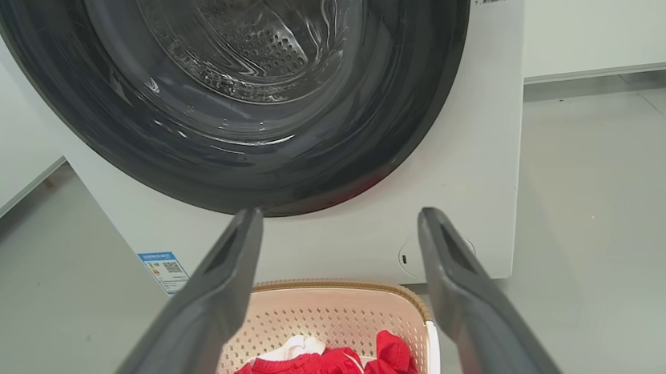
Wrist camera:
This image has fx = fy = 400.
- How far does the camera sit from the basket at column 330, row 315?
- In camera coordinates, the basket at column 330, row 315 has a depth of 20.8 in.
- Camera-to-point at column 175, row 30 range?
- Looking through the camera, the point at column 175, row 30 is about 19.6 in away.
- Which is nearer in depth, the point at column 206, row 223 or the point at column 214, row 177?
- Comparing how far the point at column 206, row 223 and the point at column 214, row 177 are from the camera, the nearer is the point at column 214, row 177.
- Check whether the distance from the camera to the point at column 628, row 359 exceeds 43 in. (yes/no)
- No
